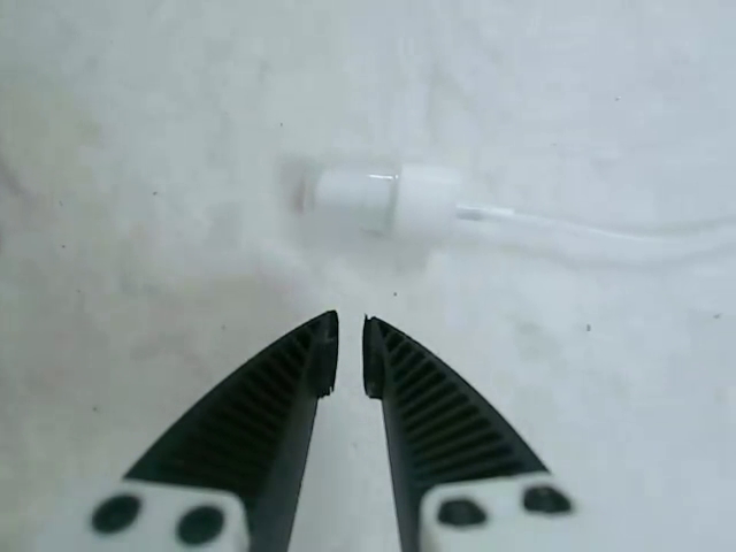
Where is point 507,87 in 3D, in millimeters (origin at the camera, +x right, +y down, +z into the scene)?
(43, -63, 173)

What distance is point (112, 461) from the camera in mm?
160

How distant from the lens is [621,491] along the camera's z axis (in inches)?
6.56

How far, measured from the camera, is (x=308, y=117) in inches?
6.65

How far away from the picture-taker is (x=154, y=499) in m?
0.078

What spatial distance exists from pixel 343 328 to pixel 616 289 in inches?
3.55

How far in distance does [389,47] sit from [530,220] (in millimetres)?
74

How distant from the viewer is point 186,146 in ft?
0.547

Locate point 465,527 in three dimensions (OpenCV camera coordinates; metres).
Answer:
(0.013, 0.037, 0.076)

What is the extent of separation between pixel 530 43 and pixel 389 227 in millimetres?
79

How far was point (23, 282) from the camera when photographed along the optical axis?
0.162 meters

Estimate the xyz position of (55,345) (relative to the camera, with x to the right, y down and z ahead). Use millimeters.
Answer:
(-100, 21, 161)

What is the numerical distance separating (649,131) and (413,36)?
85 millimetres

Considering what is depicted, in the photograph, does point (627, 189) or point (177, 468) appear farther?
point (627, 189)

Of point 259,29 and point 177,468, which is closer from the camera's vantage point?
point 177,468

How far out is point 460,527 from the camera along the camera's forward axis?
7.6 centimetres

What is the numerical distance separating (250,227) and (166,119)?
0.044 m

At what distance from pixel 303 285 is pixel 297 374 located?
0.190 feet

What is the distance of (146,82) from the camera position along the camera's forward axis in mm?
167

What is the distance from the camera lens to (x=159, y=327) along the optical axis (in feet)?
0.534
